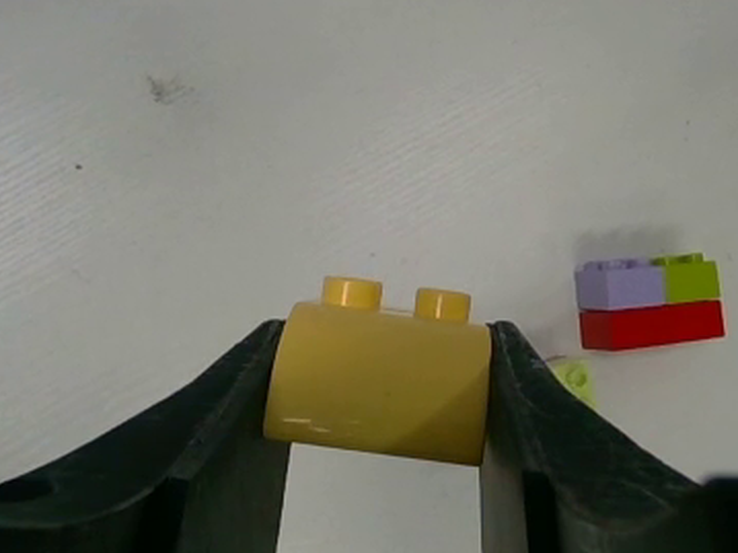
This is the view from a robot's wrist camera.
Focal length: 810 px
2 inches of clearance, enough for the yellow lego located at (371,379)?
yep
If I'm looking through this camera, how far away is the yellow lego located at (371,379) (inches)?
about 4.6 inches
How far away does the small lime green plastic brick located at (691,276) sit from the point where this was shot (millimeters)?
about 395 millimeters
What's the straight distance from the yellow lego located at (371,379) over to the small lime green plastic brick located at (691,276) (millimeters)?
about 313 millimeters
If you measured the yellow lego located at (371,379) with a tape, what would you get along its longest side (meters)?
about 0.032 meters
